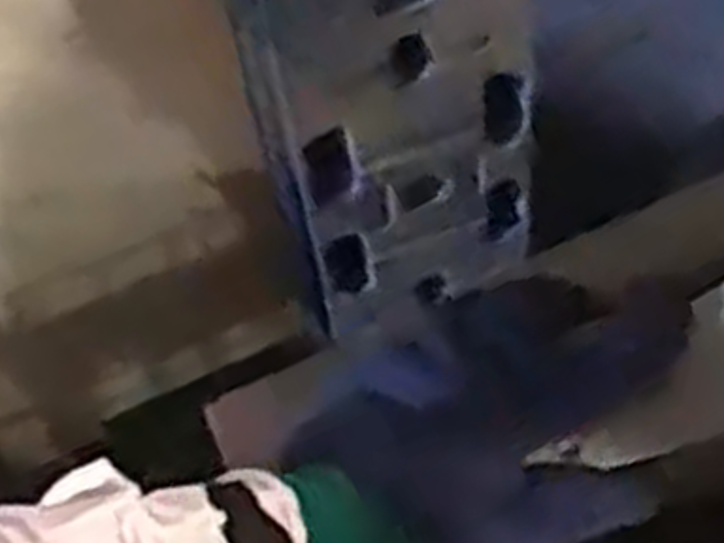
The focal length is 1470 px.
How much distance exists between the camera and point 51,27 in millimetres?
924

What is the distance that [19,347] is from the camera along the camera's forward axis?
1.227 meters

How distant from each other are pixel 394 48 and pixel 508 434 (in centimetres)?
28.4

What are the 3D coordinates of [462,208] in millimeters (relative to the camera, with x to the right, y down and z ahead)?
(64, -40, 922)

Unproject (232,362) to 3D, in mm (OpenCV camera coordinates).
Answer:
(-104, 76, 1266)

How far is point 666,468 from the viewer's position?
569 millimetres

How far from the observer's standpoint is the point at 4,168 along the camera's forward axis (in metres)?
1.005

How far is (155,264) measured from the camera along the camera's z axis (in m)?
1.202

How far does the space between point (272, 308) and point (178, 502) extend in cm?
74.9

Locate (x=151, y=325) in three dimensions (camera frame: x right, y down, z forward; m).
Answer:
(-0.166, 0.043, 1.237)

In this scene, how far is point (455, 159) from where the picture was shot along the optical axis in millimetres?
878

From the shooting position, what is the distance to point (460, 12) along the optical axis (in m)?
0.756

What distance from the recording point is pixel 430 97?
813mm

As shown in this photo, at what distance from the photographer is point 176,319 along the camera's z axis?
1.235 meters

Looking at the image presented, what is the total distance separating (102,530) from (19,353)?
78.9cm
